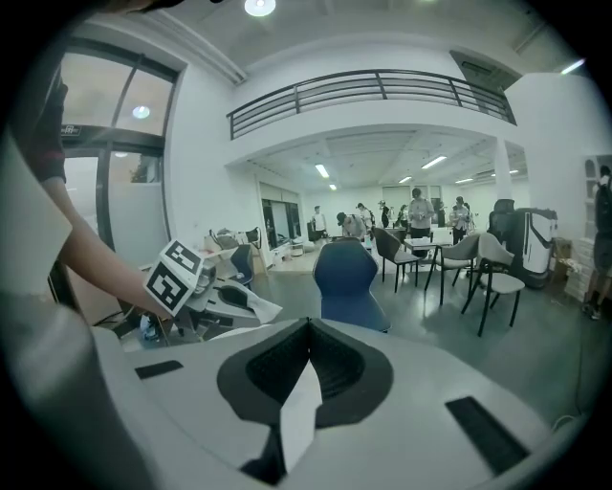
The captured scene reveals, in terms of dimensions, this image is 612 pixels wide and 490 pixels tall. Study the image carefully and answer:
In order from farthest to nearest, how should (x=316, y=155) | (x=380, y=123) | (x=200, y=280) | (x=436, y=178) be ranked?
(x=436, y=178), (x=316, y=155), (x=380, y=123), (x=200, y=280)

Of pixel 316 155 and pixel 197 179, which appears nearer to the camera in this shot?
pixel 197 179

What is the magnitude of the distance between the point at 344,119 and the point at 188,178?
285.0 cm

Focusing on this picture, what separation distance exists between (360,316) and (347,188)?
17.464 ft

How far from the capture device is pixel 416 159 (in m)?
3.625

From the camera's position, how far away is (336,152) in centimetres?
338.1

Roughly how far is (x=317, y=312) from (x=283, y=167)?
418.0 centimetres

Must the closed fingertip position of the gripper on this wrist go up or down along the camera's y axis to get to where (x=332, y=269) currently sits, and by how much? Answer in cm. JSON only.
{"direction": "down", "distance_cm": 13.0}

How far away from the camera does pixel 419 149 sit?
9.636ft

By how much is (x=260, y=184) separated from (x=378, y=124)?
3530 mm

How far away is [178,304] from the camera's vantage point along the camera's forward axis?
148 mm

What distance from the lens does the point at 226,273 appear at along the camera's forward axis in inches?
92.75

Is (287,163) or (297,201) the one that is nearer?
(287,163)

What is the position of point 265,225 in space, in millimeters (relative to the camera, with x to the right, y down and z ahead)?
(-1294, -583, 4211)

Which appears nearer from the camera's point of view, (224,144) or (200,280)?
(200,280)

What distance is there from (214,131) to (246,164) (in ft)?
3.754

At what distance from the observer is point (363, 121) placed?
6.114ft

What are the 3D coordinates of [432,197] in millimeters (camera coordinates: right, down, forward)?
(5992, -2286, 5565)

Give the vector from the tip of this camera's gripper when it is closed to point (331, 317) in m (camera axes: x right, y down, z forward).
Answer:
(0.157, 0.426, 0.789)

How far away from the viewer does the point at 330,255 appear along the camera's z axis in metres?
1.085

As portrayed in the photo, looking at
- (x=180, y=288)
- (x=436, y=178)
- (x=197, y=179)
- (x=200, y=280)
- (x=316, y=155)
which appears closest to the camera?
(x=180, y=288)

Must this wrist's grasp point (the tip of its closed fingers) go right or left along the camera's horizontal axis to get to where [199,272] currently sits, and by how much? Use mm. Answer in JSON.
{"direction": "left", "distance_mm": 159}

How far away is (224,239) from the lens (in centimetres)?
213.3

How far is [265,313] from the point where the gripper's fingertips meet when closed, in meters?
0.159

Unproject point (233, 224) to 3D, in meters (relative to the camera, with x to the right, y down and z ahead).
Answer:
(-1.680, -0.460, 3.028)

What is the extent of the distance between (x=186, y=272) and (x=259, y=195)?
4.155 meters

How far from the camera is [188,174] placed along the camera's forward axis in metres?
1.972
